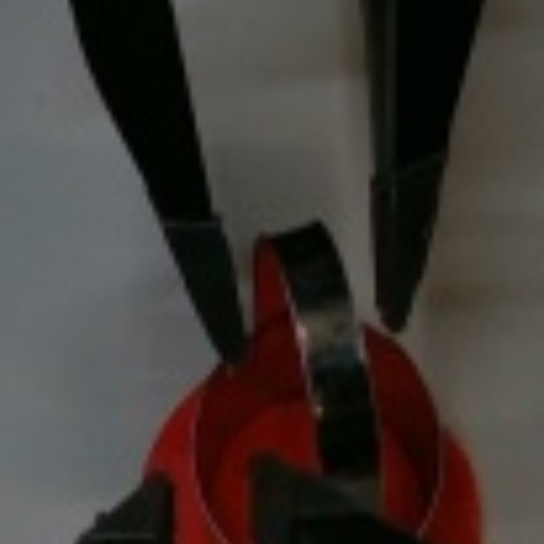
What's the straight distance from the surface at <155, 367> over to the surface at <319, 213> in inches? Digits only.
2.6
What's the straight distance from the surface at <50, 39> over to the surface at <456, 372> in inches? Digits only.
7.3
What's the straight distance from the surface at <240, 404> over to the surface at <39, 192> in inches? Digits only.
4.3
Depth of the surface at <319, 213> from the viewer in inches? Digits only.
10.7
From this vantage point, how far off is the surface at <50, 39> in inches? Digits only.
12.8
